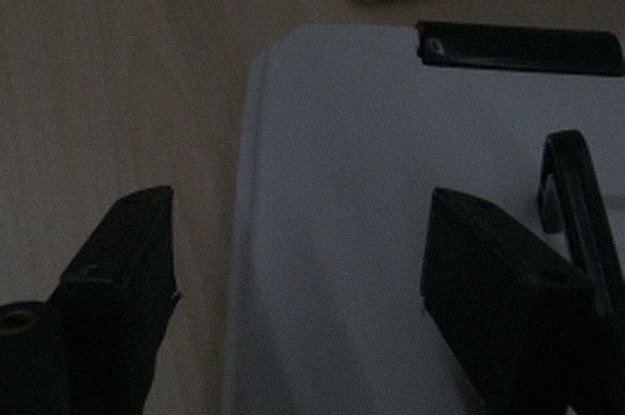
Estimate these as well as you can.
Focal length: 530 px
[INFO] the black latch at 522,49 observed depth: 6.7 in.
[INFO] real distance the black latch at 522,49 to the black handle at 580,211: 3.8 in.
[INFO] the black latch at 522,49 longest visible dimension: 2.6 in.
